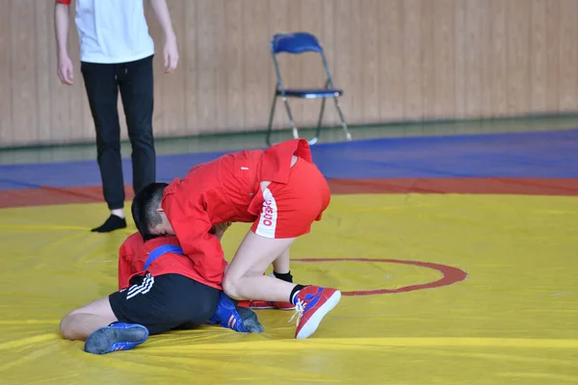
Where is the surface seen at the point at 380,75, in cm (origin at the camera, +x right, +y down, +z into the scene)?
(92, -117, 2133)

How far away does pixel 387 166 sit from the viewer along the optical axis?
1486cm

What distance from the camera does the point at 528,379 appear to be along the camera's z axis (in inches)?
190

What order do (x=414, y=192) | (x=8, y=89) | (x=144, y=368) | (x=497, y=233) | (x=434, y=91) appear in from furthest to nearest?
1. (x=434, y=91)
2. (x=8, y=89)
3. (x=414, y=192)
4. (x=497, y=233)
5. (x=144, y=368)

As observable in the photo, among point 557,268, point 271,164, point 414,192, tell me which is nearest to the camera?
point 271,164

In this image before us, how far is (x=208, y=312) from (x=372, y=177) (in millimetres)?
7619

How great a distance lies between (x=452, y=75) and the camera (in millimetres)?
22078

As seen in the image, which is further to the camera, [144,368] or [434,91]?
[434,91]

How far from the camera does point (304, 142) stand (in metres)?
6.34

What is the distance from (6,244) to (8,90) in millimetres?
8919

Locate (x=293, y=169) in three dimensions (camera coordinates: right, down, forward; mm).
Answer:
(12, -65, 6105)

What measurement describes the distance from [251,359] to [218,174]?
992 mm

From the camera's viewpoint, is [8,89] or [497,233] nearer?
[497,233]

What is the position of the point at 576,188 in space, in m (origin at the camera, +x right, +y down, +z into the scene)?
(1.59, -0.02, 11.85)

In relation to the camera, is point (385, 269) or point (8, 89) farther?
point (8, 89)

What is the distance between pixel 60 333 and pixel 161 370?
0.74 meters

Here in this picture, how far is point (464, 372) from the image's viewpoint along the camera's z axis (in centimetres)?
496

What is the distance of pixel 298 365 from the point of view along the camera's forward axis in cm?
514

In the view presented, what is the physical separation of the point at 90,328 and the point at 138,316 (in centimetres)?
18

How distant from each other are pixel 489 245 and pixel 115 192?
218 cm

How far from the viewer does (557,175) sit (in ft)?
43.6

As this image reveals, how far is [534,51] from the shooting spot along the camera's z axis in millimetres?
22906

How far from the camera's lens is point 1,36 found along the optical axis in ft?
57.6
